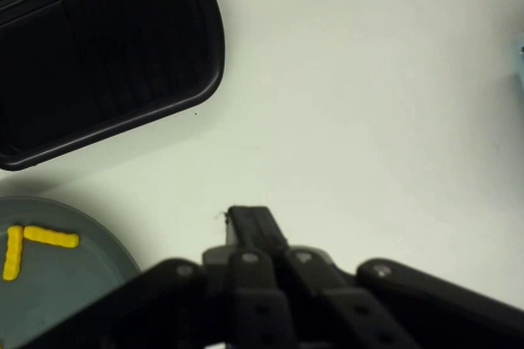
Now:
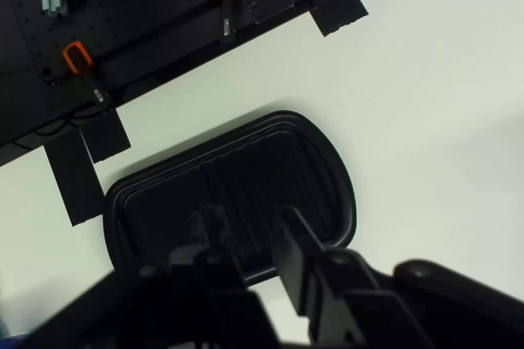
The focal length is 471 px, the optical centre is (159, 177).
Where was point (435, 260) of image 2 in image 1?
[306, 117]
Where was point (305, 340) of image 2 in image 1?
[165, 202]
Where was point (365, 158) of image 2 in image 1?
out of view
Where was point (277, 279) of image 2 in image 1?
[140, 135]
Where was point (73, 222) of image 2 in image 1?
out of view
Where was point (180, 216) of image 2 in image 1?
[38, 62]
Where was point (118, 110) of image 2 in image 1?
out of view
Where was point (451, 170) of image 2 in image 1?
[335, 15]
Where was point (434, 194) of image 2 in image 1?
[314, 42]
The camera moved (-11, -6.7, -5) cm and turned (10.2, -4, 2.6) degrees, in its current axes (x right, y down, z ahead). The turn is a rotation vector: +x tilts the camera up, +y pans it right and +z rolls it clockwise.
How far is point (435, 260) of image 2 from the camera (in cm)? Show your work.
In image 1: (306, 117)
Lens distortion: small
Corrected for the turn = (306, 117) rotated by (-10.2, 4, -2.6) degrees = (341, 193)
Parallax in x = 341 - 435 = -94 px
Pixels from centre = 341 - 159 = 182 px
Depth = (focal length * move right - pixels from centre * move ahead) / parallax = (471 * (-11) - 182 * (-5)) / (-94) = (-5181 - (-910)) / (-94) = -4271 / (-94) = 45.4 cm
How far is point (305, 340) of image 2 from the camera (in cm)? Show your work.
In image 1: (165, 202)
Lens distortion: small
Corrected for the turn = (165, 202) rotated by (-10.2, 4, -2.6) degrees = (202, 287)
Parallax in x = 202 - 305 = -103 px
Pixels from centre = 202 - 159 = 43 px
Depth = (focal length * move right - pixels from centre * move ahead) / parallax = (471 * (-11) - 43 * (-5)) / (-103) = (-5181 - (-215)) / (-103) = -4966 / (-103) = 48.2 cm
